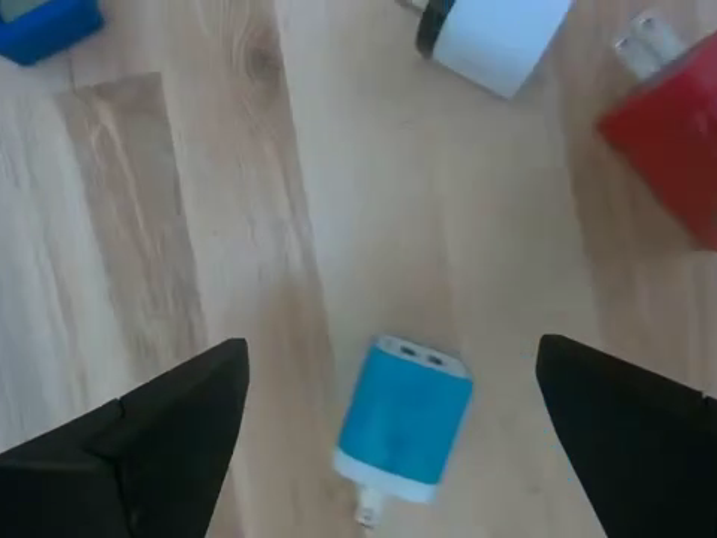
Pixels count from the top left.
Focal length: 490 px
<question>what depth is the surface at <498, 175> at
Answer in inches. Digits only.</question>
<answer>6.4</answer>
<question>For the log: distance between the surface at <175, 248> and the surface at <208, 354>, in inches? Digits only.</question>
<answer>3.6</answer>
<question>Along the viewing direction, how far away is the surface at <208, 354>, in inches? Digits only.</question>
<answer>3.7</answer>
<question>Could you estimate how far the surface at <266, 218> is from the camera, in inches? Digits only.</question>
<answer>6.7</answer>
